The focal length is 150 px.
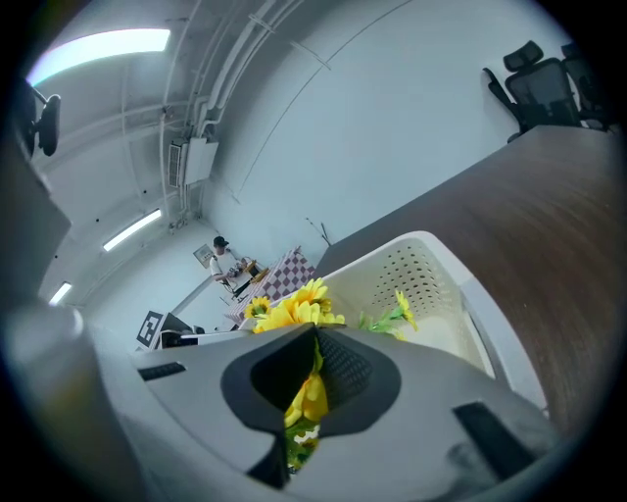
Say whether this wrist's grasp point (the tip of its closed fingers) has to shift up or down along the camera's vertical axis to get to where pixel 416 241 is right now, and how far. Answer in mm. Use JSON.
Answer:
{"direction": "up", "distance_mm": 57}

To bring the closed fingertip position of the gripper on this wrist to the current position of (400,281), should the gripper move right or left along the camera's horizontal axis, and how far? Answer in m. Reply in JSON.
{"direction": "right", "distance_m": 0.117}

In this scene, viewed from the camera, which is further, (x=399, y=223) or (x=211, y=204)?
(x=211, y=204)

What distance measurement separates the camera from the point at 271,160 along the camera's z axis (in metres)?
1.869

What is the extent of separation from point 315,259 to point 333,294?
2.389 m

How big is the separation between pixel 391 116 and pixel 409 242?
164.1 centimetres

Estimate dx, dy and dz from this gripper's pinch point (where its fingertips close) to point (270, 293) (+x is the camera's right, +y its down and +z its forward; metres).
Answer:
(-0.381, 0.378, 1.166)

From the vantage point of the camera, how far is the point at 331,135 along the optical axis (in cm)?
139.8

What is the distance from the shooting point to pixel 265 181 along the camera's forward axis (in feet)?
6.959

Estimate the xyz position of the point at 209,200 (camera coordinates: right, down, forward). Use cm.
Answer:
(-255.5, -111.1, 309.2)

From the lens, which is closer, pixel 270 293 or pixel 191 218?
pixel 270 293

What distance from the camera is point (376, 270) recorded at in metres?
0.174

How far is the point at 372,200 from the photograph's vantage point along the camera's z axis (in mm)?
1622

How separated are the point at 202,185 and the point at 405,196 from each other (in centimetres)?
393.3

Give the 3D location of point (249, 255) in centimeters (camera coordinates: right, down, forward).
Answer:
(-164.1, 24.1, 358.2)

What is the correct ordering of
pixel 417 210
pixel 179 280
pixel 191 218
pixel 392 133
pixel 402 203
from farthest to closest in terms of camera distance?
pixel 191 218 > pixel 179 280 > pixel 402 203 > pixel 392 133 > pixel 417 210

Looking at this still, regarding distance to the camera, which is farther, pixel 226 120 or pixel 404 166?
pixel 226 120

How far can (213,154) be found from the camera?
1966 mm

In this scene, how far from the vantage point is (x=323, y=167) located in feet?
5.407

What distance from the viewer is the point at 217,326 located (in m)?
2.990

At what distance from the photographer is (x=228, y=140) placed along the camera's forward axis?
1.949 m

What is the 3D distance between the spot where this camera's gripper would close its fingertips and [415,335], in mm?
192

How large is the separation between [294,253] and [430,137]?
1.819 metres

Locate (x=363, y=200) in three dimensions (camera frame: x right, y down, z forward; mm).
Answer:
(597, -541, 1668)

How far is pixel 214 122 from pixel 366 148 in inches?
77.87

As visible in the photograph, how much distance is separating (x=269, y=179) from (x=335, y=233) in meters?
1.275

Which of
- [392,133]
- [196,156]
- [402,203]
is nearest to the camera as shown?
[392,133]
